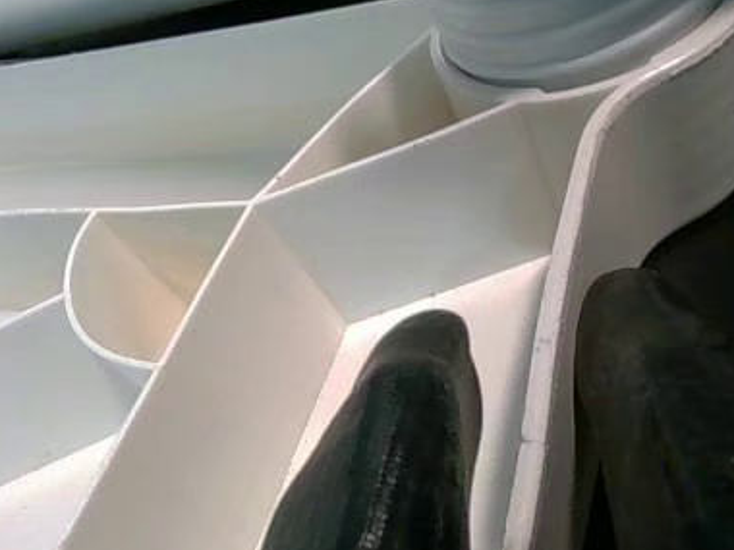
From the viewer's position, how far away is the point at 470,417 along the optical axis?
0.087 m

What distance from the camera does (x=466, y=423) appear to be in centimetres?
8.3

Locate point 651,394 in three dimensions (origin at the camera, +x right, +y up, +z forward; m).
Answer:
(0.025, -0.011, 0.068)

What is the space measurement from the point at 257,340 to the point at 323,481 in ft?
0.280

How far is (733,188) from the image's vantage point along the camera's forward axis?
0.424 ft

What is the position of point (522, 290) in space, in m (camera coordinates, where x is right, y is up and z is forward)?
(0.029, -0.003, 0.147)

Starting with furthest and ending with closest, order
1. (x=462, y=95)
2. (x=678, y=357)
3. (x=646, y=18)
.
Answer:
(x=462, y=95) → (x=646, y=18) → (x=678, y=357)

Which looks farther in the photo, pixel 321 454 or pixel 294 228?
pixel 294 228

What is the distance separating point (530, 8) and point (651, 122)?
2.5 cm

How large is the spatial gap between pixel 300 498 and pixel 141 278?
0.120 metres

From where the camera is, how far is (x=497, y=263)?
0.154 m

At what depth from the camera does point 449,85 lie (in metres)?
0.147

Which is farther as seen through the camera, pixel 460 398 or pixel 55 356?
pixel 55 356

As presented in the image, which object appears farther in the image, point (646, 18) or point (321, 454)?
point (646, 18)

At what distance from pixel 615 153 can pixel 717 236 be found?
0.025m

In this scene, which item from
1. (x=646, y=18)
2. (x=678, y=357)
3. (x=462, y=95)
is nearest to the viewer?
(x=678, y=357)

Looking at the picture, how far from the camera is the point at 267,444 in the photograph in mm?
148

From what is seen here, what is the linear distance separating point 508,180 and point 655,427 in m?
0.083

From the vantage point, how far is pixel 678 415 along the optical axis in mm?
64

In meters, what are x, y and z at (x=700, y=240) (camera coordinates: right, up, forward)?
(0.057, 0.006, 0.129)

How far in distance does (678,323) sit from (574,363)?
14 mm

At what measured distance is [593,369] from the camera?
0.267 feet

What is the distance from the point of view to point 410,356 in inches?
3.30
